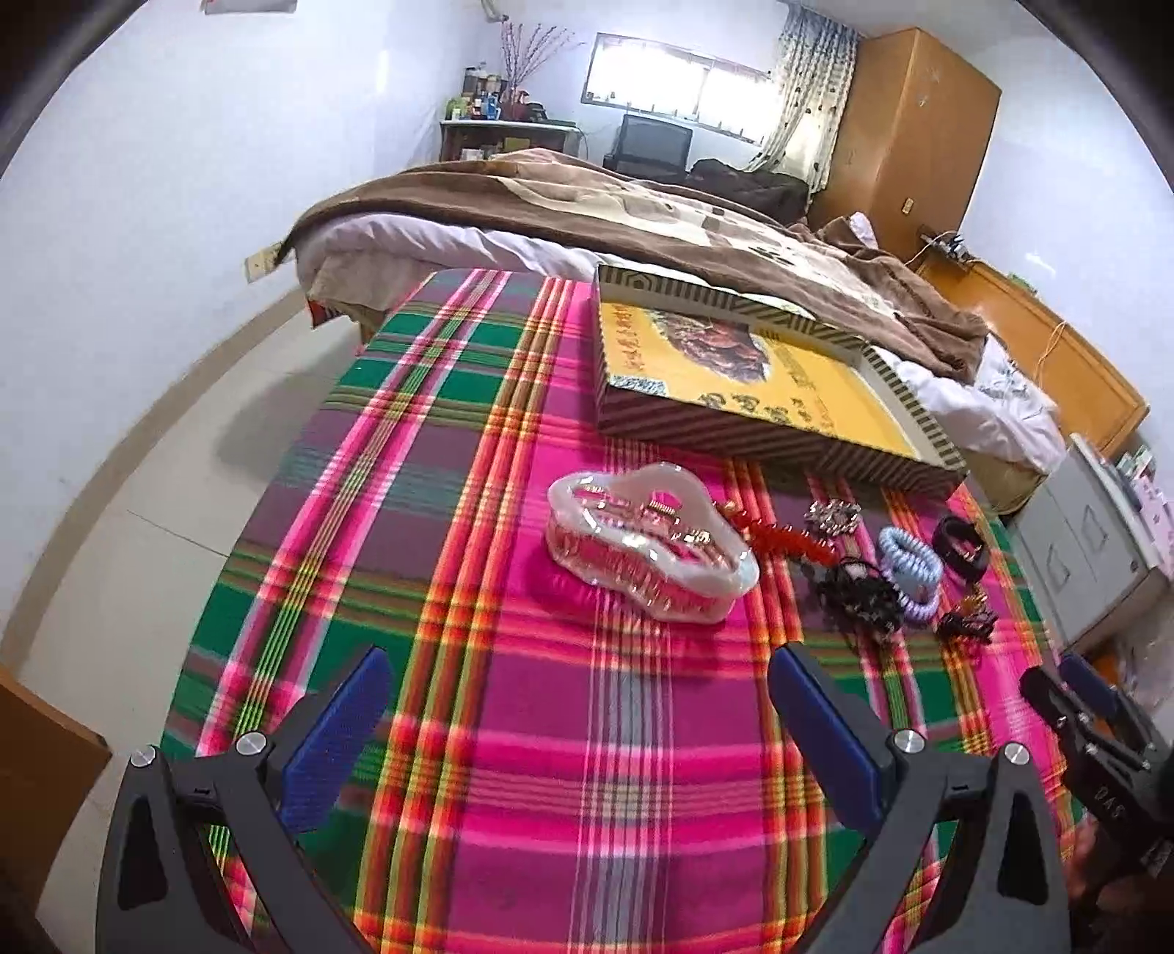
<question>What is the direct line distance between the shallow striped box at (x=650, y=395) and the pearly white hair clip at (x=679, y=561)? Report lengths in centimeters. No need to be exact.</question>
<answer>11 centimeters.</answer>
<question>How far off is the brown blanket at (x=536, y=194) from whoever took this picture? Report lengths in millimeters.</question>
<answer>799 millimeters.</answer>
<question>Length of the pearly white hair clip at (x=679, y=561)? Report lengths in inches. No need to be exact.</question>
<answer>4 inches.</answer>
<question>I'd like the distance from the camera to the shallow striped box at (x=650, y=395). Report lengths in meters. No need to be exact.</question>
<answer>0.24 meters.</answer>
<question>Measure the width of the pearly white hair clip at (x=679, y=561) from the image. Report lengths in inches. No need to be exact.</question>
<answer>2 inches.</answer>
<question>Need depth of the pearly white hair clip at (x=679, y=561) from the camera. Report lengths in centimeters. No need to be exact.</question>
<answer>17 centimeters.</answer>
